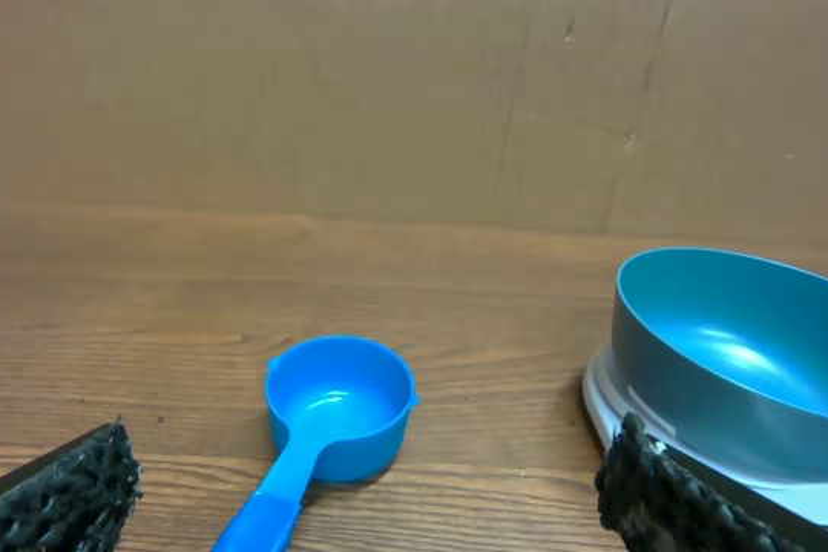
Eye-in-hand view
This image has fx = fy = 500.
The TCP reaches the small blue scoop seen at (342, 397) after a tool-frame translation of 25 millimeters left, 147 millimeters down and 192 millimeters forward.
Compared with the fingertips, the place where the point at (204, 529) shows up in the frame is lower.
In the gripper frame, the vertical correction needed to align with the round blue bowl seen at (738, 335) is 120 millimeters down.
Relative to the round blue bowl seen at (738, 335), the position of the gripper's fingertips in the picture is lower.
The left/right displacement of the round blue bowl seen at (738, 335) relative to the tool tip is 255 millimeters right.
